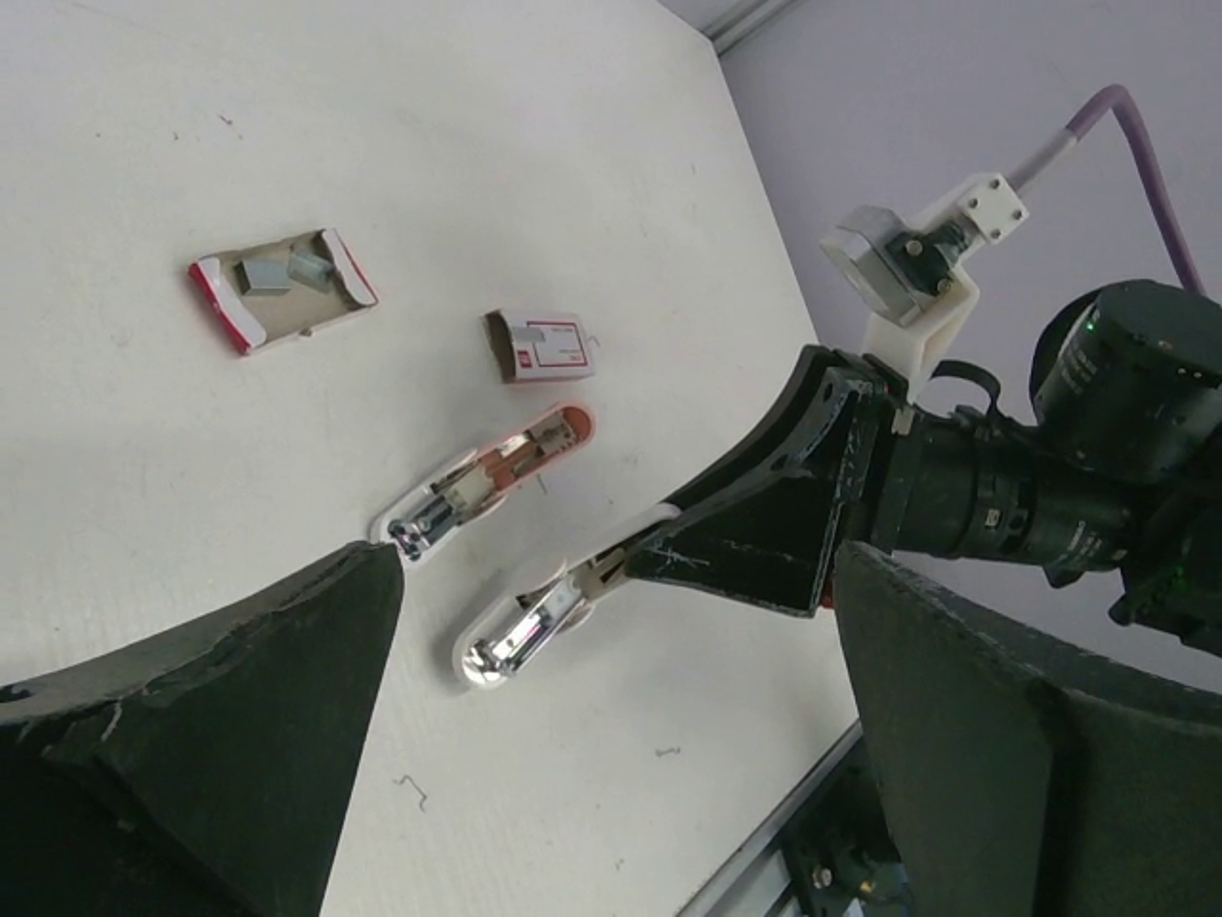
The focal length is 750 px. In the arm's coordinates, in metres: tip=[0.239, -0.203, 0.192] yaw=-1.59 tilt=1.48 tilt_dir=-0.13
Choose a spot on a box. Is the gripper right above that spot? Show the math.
Box: at (537, 344)
Spot straight below the gripper: (221, 695)
Gap right in the picture ≈ 0.107 m
Gap up in the picture ≈ 0.210 m
Picture right, in the arm's axes = (cos(yaw), sin(yaw)) = (cos(-1.59), sin(-1.59)) = (-0.019, -1.000)
Picture up, in the arm's axes = (-sin(yaw), cos(yaw)) = (1.000, -0.019)
Move = gap right × picture right + gap up × picture up = 0.107 × (-0.019, -1.000) + 0.210 × (1.000, -0.019) = (0.208, -0.111) m
Goal = tip + move = (0.239, -0.203) + (0.208, -0.111) = (0.447, -0.314) m
Distance to move = √(0.208² + (-0.111)²) = 0.236 m
Lined up (within 0.02 m)? 0.236 ≥ 0.02, so no
